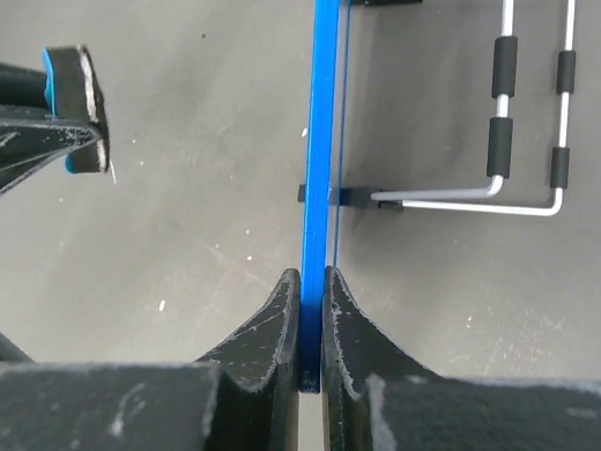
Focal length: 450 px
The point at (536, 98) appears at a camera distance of 29 centimetres.
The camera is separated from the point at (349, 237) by 33 centimetres.
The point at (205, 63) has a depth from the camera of 37 centimetres.
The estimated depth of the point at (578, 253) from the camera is 28 centimetres.
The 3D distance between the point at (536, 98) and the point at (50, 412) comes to 32 centimetres.
